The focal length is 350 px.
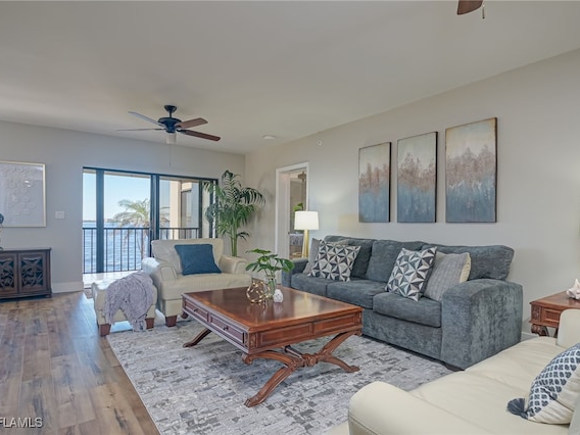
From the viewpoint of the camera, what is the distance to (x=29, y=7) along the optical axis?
2376mm

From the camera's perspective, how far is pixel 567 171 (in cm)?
287

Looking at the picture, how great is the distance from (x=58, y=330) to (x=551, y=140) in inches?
197

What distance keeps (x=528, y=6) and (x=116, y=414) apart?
362 cm

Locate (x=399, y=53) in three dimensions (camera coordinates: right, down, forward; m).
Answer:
(0.92, -1.37, 2.91)

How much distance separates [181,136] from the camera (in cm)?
601

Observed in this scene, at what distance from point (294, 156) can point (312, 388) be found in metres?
4.36

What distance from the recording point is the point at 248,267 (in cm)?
366

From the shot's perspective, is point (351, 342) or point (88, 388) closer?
point (88, 388)

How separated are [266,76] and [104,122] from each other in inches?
117

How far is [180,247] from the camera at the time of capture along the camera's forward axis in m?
4.43

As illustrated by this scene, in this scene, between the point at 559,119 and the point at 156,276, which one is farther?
the point at 156,276

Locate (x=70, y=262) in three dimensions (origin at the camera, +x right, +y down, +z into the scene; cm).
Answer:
(-350, 73, 569)

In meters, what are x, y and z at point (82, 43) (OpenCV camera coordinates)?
(-1.64, -1.38, 2.81)

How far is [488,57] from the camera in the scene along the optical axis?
9.70 feet

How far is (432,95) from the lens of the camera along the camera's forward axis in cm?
388

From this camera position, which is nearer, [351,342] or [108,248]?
[351,342]

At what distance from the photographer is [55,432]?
1897 mm

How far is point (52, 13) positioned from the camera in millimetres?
2435

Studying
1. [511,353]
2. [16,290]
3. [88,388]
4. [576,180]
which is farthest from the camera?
[16,290]

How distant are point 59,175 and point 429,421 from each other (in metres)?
6.26

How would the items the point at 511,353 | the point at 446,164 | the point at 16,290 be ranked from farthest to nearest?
the point at 16,290 → the point at 446,164 → the point at 511,353

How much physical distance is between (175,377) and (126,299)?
4.47 feet
